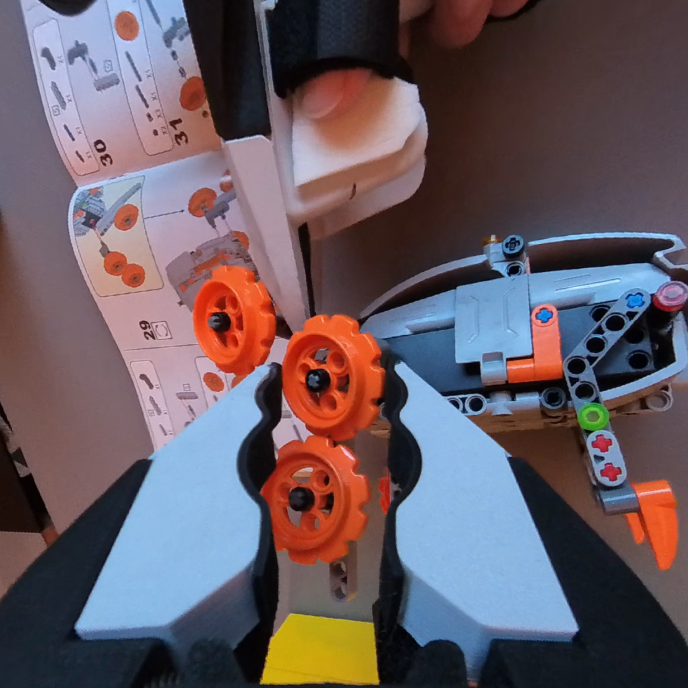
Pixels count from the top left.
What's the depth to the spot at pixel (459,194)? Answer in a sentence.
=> It's roughly 21.4 cm from the lens.
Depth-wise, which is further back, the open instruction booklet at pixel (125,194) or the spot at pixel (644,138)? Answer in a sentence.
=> I'd go with the open instruction booklet at pixel (125,194).
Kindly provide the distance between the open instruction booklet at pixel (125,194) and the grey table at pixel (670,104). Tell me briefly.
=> approx 24.9 cm
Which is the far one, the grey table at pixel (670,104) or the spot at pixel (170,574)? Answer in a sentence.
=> The grey table at pixel (670,104) is deeper.
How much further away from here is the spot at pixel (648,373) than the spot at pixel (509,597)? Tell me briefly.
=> About 7.5 cm.
